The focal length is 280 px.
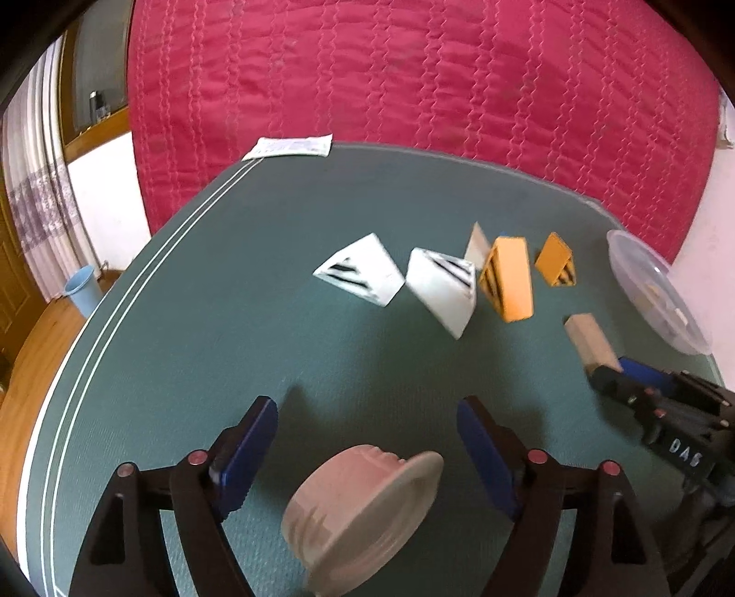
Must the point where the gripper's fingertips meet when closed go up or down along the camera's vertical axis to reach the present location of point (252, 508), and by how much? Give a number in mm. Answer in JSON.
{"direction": "down", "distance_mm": 47}

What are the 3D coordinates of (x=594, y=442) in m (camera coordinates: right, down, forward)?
(0.141, 0.075, 0.122)

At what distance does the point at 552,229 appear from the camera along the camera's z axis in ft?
0.978

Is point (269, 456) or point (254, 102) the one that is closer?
point (269, 456)

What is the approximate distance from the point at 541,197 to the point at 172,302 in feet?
1.708

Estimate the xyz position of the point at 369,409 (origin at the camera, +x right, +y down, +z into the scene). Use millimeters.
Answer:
(1, 43, 135)

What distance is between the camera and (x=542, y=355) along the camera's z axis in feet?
0.543

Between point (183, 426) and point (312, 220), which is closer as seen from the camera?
point (183, 426)

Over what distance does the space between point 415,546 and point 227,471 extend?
85 millimetres

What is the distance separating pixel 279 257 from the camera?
0.208 m

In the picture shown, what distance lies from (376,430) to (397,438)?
11 mm

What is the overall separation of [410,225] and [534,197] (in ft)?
0.933

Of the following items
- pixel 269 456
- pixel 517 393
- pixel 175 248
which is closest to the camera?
pixel 269 456

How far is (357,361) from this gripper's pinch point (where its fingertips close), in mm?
27

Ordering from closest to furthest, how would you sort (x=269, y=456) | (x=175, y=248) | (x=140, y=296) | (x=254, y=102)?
(x=269, y=456)
(x=140, y=296)
(x=175, y=248)
(x=254, y=102)

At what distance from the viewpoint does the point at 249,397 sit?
13.2 cm

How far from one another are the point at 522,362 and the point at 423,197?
0.742 ft

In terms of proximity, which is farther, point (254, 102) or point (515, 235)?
point (254, 102)

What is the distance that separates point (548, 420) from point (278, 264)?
212 mm

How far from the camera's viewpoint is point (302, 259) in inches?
8.17

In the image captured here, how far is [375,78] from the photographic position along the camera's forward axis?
1.245 ft

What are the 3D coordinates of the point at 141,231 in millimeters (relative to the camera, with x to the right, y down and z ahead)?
(-672, -268, 605)

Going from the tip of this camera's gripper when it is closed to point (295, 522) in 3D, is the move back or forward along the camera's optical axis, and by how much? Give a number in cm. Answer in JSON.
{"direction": "back", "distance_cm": 6.4}

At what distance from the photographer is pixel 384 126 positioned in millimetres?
448

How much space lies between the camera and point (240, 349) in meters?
0.150

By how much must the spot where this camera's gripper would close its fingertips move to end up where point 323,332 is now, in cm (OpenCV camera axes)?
(-2.6, -2.9, 3.4)

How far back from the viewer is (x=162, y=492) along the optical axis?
0.177ft
